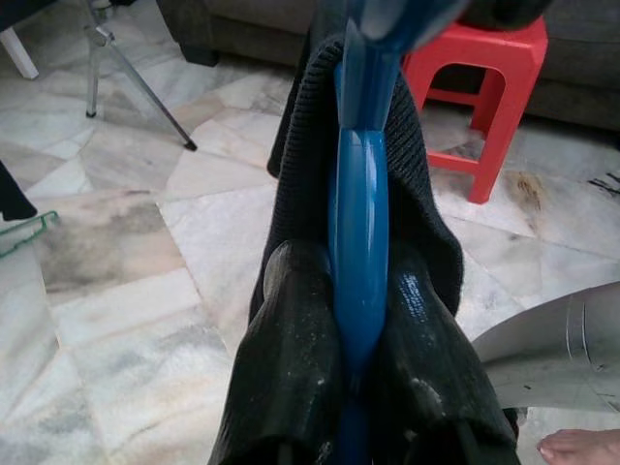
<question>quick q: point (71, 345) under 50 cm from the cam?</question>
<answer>no</answer>
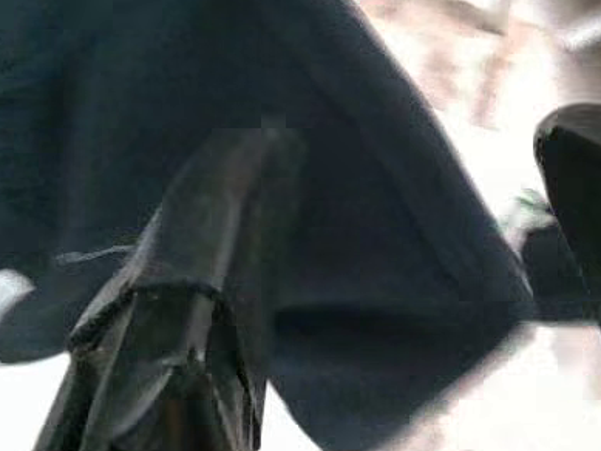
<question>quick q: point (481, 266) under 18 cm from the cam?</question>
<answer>yes</answer>
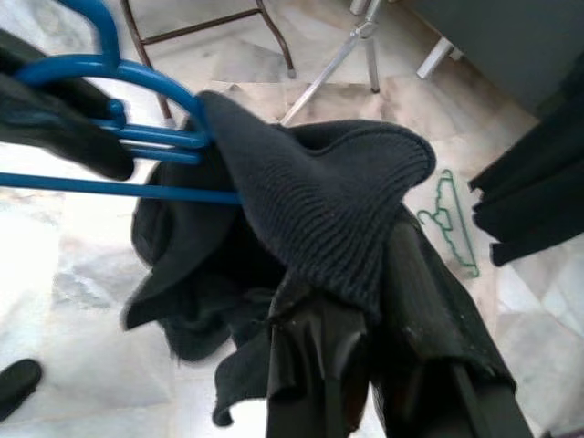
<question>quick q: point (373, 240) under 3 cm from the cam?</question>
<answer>no</answer>
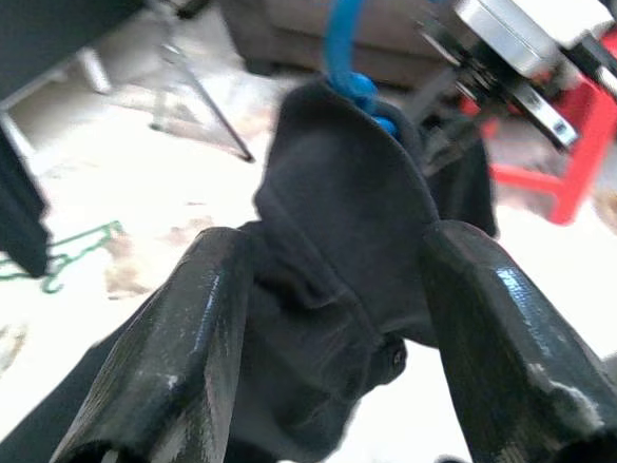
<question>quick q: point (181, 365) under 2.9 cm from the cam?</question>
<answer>no</answer>
